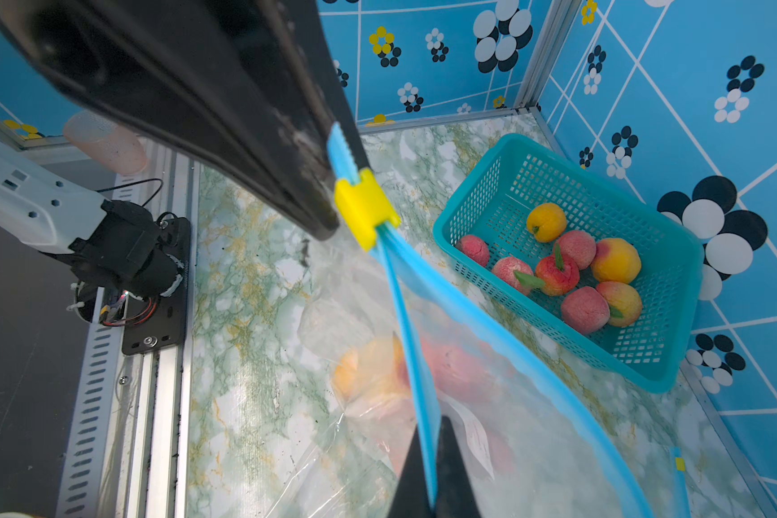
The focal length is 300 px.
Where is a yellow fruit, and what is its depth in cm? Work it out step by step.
Pixel: (547, 219)
Opposite edges: (535, 207), (558, 235)
Size in the image = √((558 - 535)² + (235 - 207)²) = 36 px
Real size ≈ 6.0 cm
Distance = focal length × real size / size in the image = 300 × 6.0 / 36 = 50.0 cm
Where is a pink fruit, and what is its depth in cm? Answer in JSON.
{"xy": [583, 307], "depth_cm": 44.7}
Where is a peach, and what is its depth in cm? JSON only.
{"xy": [619, 294], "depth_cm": 46.4}
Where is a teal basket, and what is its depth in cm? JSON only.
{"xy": [520, 176], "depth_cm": 56.5}
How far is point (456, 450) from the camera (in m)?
0.078
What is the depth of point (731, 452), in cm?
44.9
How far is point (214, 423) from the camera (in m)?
0.383
